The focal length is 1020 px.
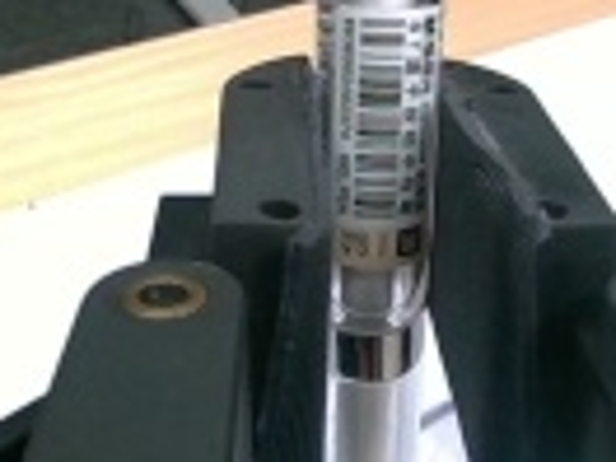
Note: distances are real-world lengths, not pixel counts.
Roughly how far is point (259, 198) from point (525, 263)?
0.023 meters

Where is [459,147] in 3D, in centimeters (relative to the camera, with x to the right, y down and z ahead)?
(1.5, -0.8, 9.9)

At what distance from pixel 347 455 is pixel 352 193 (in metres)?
0.033

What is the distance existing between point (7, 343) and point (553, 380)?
0.800 feet

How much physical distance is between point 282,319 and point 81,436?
25 millimetres

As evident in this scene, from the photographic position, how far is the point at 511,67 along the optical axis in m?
0.447

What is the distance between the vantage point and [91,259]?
1.087ft

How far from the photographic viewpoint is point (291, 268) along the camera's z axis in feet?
0.270

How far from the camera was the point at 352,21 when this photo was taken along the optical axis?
9.8 cm

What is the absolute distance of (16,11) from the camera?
1.560 metres

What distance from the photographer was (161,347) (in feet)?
0.230

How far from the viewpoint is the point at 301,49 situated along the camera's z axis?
473 mm

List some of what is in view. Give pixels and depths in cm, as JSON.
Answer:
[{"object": "pen", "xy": [385, 49], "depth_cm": 9.8}]

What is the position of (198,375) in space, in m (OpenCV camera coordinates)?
(-0.007, 0.009, 0.068)

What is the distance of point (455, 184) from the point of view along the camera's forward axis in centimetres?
9.9
